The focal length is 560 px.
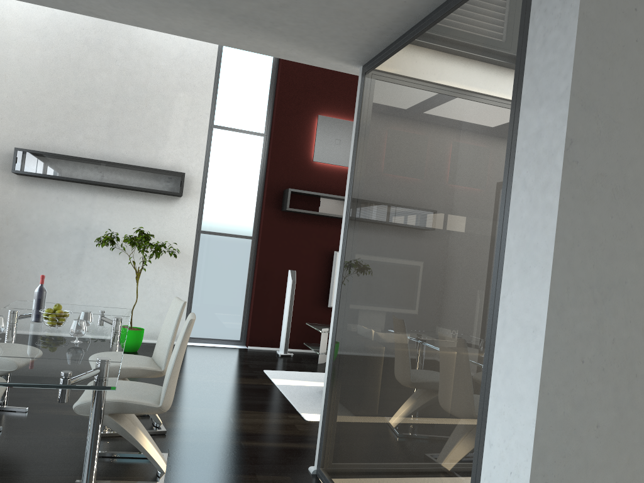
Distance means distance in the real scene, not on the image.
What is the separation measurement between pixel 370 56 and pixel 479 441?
2.42 metres

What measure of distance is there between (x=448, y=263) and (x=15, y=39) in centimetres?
679

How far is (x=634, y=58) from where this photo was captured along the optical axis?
6.07 feet

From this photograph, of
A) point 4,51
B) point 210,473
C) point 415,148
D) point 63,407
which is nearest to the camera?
point 415,148

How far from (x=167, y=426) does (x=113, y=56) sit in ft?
16.7

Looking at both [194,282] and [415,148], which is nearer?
[415,148]

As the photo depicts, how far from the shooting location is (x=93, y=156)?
283 inches

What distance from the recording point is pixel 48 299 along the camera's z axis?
706cm

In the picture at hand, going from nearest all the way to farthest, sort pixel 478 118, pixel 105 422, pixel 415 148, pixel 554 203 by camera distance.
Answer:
pixel 554 203 → pixel 478 118 → pixel 415 148 → pixel 105 422

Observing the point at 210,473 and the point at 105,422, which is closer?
the point at 105,422

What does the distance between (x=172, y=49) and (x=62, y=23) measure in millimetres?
1354

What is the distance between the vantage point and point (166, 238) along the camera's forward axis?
7.48 m

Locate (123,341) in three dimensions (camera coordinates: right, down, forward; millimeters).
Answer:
(-1253, 633, 3521)

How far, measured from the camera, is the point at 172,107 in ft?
24.6

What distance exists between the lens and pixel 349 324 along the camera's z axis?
3394 mm

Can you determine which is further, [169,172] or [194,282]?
[194,282]

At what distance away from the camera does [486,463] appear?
1.96m

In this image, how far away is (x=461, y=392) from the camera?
217 centimetres

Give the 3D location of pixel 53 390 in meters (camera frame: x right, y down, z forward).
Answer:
(-2.31, 1.28, 4.80)

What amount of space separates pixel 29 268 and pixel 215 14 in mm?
5186

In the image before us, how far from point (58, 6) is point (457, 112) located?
2446mm

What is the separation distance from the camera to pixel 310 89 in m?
8.06

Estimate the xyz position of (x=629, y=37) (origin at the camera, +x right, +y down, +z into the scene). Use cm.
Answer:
(102, -67, 184)
